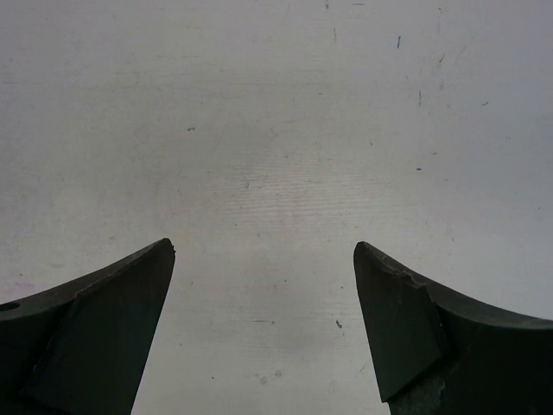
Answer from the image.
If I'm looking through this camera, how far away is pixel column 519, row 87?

32.6 centimetres

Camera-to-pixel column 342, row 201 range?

32.4 centimetres

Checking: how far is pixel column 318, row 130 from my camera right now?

32.7 centimetres

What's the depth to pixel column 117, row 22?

33.4 centimetres

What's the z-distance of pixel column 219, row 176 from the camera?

32.6 centimetres

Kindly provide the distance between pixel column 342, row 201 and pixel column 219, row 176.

12.0 centimetres

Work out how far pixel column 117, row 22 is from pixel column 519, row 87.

40.1 centimetres

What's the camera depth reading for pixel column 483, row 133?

32.5 centimetres

